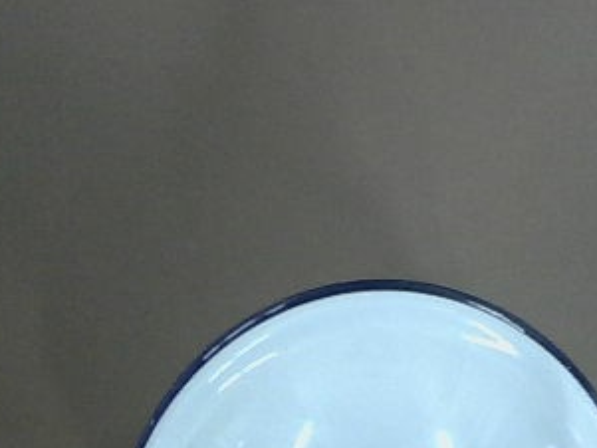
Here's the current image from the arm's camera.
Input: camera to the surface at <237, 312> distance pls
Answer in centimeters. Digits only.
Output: 29.9
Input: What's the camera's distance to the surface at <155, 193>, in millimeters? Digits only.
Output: 302
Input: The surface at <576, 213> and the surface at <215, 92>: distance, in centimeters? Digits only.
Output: 12.4
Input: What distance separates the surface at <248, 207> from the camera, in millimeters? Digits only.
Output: 301
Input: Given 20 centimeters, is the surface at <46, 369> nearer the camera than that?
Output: no
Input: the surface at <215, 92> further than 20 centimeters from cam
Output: yes
